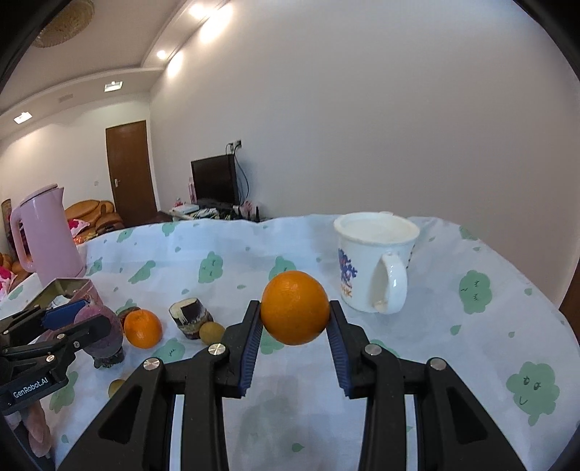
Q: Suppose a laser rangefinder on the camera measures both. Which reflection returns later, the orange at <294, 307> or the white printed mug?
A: The white printed mug
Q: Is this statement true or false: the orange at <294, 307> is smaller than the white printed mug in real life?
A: True
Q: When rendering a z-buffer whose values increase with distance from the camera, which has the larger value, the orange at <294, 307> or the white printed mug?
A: The white printed mug
